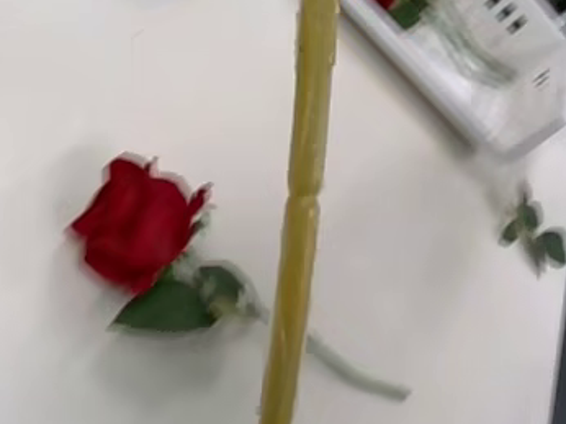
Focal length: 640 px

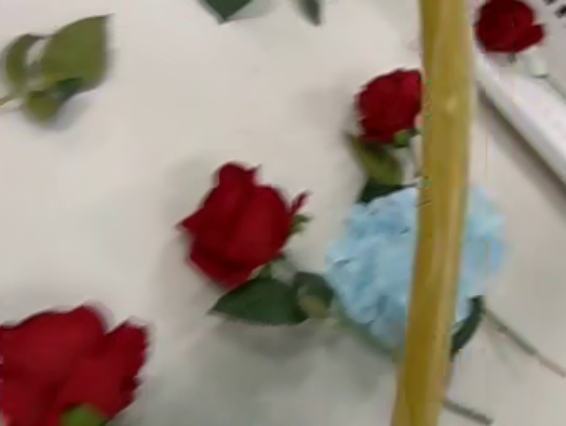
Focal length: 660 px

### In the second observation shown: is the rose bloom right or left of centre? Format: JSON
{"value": "right"}

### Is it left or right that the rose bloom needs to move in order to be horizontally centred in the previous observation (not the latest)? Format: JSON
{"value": "right"}

